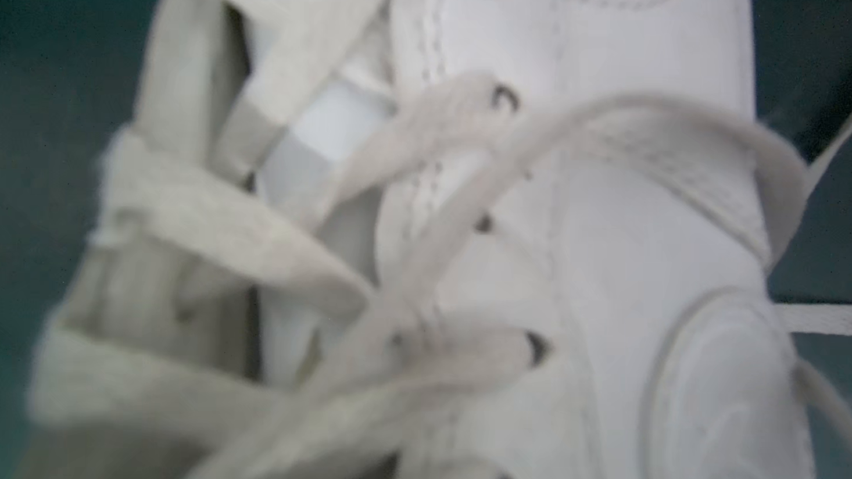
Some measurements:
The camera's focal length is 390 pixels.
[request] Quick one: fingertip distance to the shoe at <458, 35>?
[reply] My estimate: 8.9 centimeters.
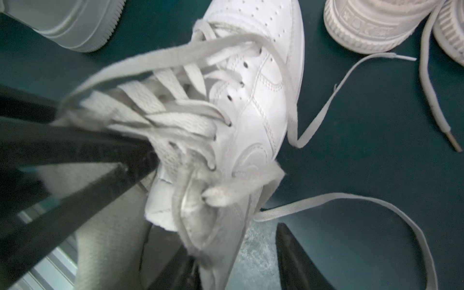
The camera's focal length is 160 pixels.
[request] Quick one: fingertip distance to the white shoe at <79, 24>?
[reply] My estimate: 25.5 centimeters.
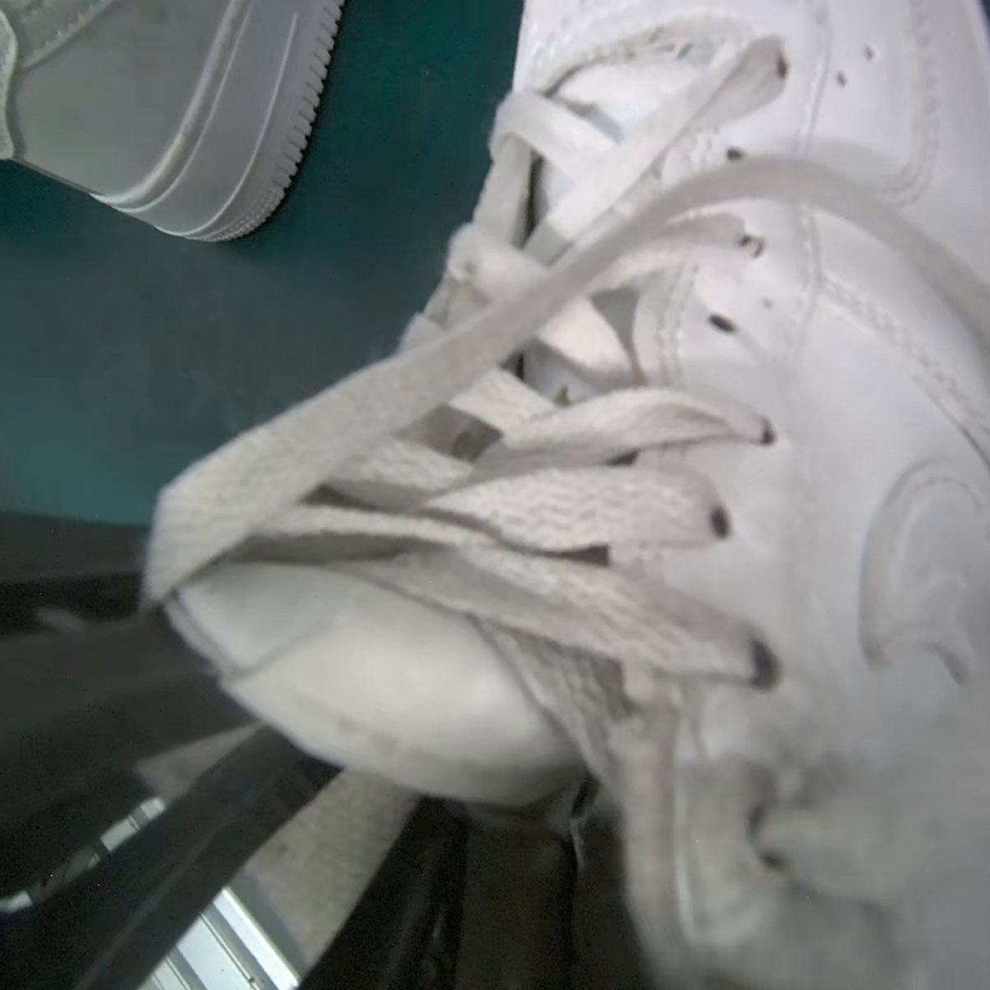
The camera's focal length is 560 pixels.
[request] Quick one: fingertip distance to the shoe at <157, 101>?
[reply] My estimate: 20.2 centimeters.
